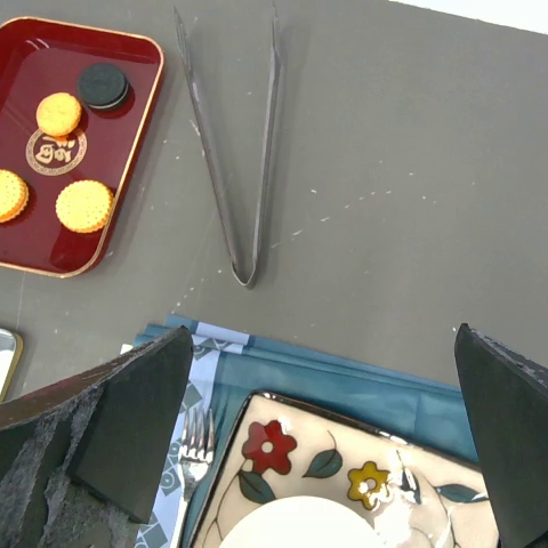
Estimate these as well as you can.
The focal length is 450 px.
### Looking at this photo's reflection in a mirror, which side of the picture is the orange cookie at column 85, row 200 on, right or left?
right

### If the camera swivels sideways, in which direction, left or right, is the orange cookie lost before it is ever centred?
right

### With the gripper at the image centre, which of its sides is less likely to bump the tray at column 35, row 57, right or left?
right

